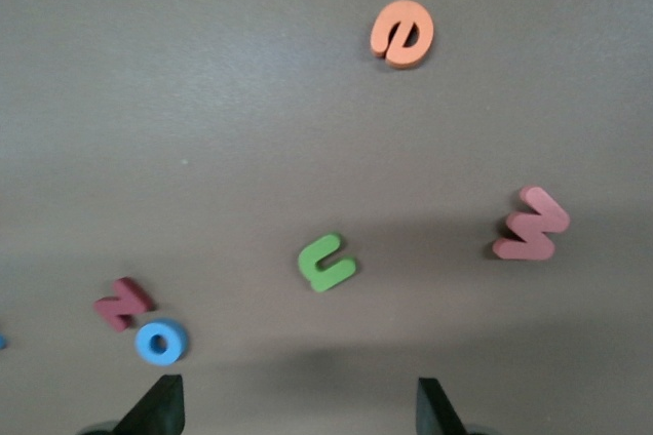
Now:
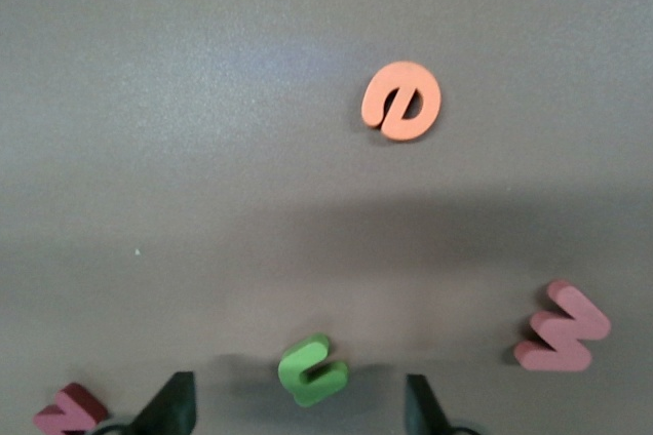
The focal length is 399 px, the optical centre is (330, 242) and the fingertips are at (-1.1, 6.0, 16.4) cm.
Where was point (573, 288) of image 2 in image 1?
[539, 188]
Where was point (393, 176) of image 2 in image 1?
[395, 97]
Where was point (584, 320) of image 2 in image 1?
[548, 215]
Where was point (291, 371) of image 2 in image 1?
[308, 261]
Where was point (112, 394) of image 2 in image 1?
[159, 285]
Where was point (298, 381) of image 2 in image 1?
[314, 269]
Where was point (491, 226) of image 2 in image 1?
[474, 140]
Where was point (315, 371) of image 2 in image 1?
[329, 263]
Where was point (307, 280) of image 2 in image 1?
[324, 186]
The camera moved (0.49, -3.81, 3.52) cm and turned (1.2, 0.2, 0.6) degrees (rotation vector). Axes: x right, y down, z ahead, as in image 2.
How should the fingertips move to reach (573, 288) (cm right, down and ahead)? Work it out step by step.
In image 1: (539, 188)
Lens distortion: small
With the camera's turn undone = (539, 188) rotated by (-1.2, -0.2, -0.6) degrees = (536, 194)
Disparity in y = 194 - 288 = -94 px
Pixels from centre = 194 - 242 = -48 px
Depth = (focal length * move down - pixels from centre * move ahead) / disparity = (399 * (-3.81) - (-48) * 3.52) / (-94) = (-1520.19 - (-168.96)) / (-94) = -1351.23 / (-94) = 14.4 cm
Right of the camera = (x - centre x) * depth / focal length = (573 - 330) * 14.4 / 399 = 8.8 cm
Down from the camera = (y - centre y) * depth / focal length = (288 - 242) * 14.4 / 399 = 1.7 cm
Offset = (right, down, depth) - fingertips = (8.8, 1.7, 14.4) - (-1.1, 6.0, 16.4) = (9.9, -4.3, -2.0) cm
Is that point where the fingertips would close? no
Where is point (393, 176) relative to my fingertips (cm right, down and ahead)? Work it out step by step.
In image 1: (395, 97)
Lens distortion: small
With the camera's turn undone = (395, 97) rotated by (-1.2, -0.2, -0.6) degrees = (392, 106)
Disparity in y = 106 - 176 = -70 px
Pixels from centre = 106 - 242 = -136 px
Depth = (focal length * move down - pixels from centre * move ahead) / disparity = (399 * (-3.81) - (-136) * 3.52) / (-70) = (-1520.19 - (-478.72)) / (-70) = -1041.47 / (-70) = 14.9 cm
Right of the camera = (x - centre x) * depth / focal length = (393 - 330) * 14.9 / 399 = 2.4 cm
Down from the camera = (y - centre y) * depth / focal length = (176 - 242) * 14.9 / 399 = -2.5 cm
Offset = (right, down, depth) - fingertips = (2.4, -2.5, 14.9) - (-1.1, 6.0, 16.4) = (3.5, -8.5, -1.5) cm
Is that point where the fingertips would close? no
